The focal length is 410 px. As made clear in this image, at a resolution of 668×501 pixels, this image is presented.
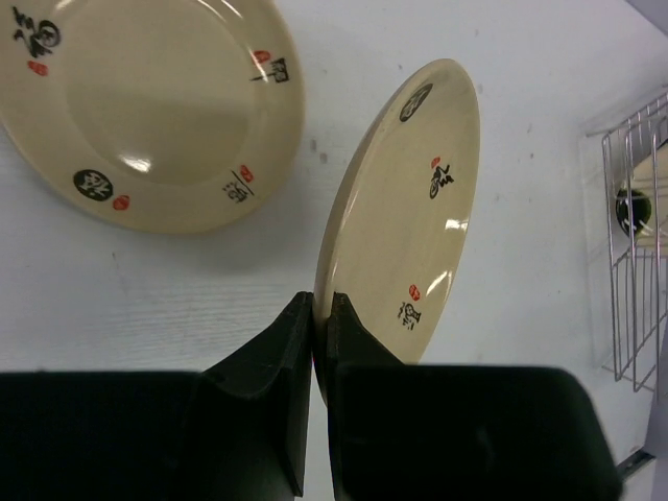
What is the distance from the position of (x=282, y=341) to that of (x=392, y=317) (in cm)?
13.0

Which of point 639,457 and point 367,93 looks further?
point 639,457

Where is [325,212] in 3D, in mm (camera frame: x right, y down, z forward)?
(-8, -30, 285)

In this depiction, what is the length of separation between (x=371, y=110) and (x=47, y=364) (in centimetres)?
25.2

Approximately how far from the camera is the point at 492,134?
14.87 inches

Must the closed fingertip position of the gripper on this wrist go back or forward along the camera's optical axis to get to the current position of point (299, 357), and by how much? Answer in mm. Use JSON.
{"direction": "back", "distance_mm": 55}

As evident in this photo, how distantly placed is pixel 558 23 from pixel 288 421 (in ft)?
1.606

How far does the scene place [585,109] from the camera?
0.468m

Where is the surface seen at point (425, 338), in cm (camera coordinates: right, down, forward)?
(5.0, 4.7, 23.1)

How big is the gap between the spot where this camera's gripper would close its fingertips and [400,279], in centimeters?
7.6

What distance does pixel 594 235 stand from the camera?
527mm

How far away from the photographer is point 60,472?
2.9 centimetres

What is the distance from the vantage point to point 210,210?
0.227 m

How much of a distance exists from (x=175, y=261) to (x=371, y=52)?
195mm

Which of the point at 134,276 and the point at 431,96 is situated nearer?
the point at 431,96

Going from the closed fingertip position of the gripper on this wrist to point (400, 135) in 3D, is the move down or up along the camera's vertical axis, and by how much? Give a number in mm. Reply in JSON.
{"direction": "up", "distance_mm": 67}

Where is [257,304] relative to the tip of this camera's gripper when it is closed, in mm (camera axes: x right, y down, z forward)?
(-46, 15, 117)

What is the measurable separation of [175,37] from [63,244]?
0.119 metres

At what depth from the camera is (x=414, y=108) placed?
0.164m

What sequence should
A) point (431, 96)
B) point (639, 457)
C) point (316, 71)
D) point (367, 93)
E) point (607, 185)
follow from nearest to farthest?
point (431, 96) → point (316, 71) → point (367, 93) → point (607, 185) → point (639, 457)

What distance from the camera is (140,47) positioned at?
0.199 meters

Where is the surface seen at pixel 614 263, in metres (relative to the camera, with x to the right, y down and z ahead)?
(0.395, 0.011, 0.575)

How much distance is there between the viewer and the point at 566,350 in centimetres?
53.3

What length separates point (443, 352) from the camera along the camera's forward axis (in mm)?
385

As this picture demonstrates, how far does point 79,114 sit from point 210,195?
71 mm

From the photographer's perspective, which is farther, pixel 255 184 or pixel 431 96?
pixel 255 184

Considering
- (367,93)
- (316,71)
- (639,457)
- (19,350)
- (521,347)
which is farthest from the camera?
(639,457)
